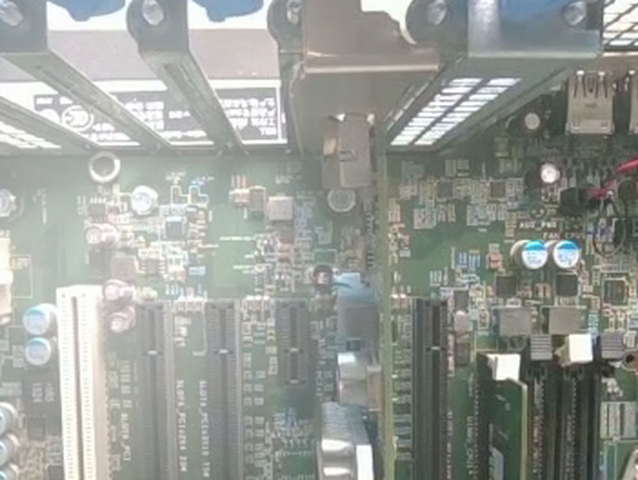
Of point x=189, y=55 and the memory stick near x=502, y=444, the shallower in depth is point x=189, y=55.
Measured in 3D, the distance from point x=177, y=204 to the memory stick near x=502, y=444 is twelve centimetres.
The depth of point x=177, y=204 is twenty-one centimetres.
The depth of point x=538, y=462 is twenty-one centimetres.
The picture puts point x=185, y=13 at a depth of eleven centimetres.
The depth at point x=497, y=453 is twenty centimetres.
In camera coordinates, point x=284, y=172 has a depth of twenty-two centimetres.
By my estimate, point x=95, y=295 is twenty-one centimetres from the camera.
